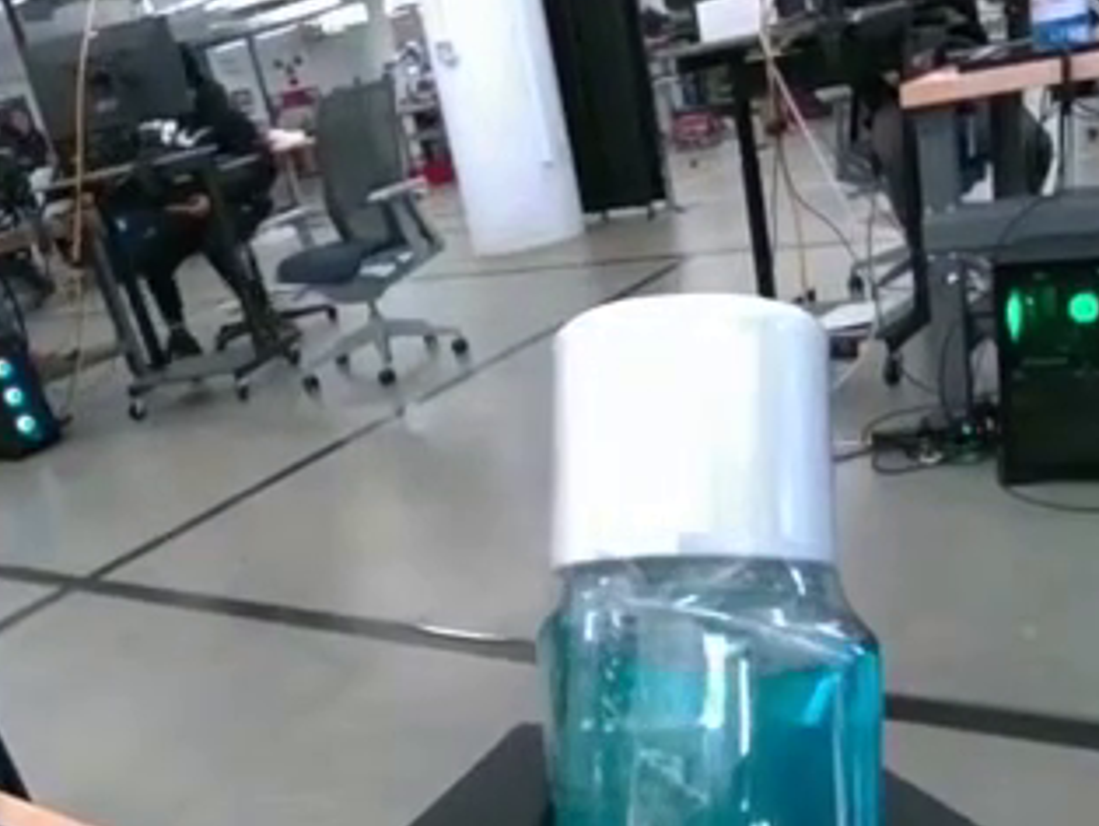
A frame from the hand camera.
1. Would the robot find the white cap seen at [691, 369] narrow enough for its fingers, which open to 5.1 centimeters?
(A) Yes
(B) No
A
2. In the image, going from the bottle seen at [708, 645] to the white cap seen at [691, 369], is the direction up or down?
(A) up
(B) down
A
